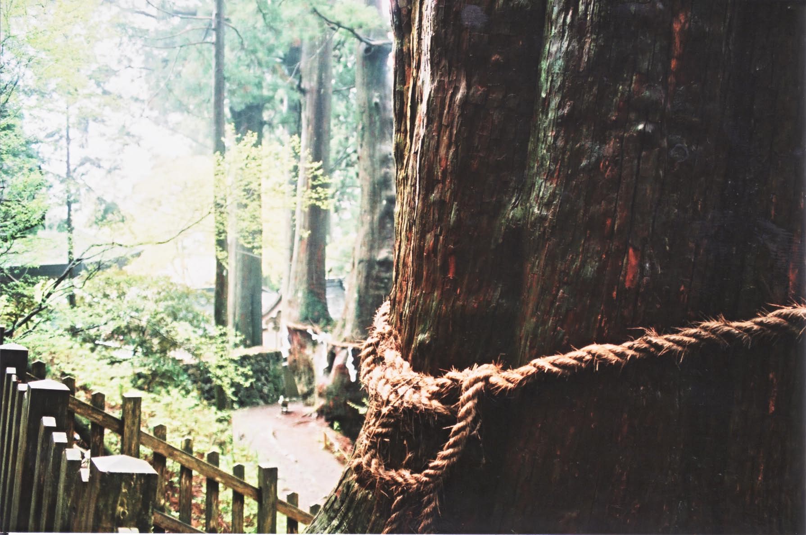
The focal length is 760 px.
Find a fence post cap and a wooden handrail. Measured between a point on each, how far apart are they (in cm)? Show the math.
Fence post cap: pixel (122, 465), depth ≈ 196.5 cm
Wooden handrail: pixel (184, 458), depth ≈ 300.0 cm
Offset in the image plane ≈ 27.9 cm
Depth offset = 300.0 − 196.5 = 103.5 cm
Distance = √(offset in the image plane² + depth offset²) = √(27.9² + 103.5²) = 107.2 cm
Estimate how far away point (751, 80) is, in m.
2.059
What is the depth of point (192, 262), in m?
4.081
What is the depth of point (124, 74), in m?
3.398
